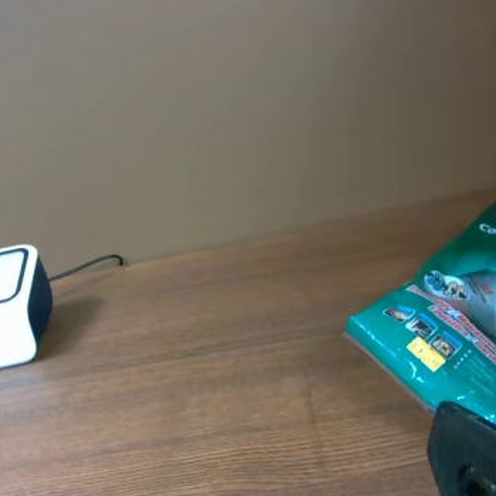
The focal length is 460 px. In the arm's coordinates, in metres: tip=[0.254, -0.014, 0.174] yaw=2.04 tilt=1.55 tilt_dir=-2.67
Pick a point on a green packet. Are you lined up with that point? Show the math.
Green packet: pixel (493, 332)
Where the gripper would land, going straight down: below the picture
Error right in the picture ≈ 0.171 m
Error up in the picture ≈ 0.193 m
Picture right, in the arm's axes = (cos(yaw), sin(yaw)) = (cos(2.04), sin(2.04)) = (-0.452, 0.892)
Picture up, in the arm's axes = (-sin(yaw), cos(yaw)) = (-0.892, -0.452)
Move = error right × picture right + error up × picture up = 0.171 × (-0.452, 0.892) + 0.193 × (-0.892, -0.452) = (-0.249, 0.065) m
Goal = tip + move = (0.254, -0.014) + (-0.249, 0.065) = (0.005, 0.051) m
Length of the move = √((-0.249)² + 0.065²) = 0.257 m
Lined up (within 0.02 m)? 0.257 ≥ 0.02, so no
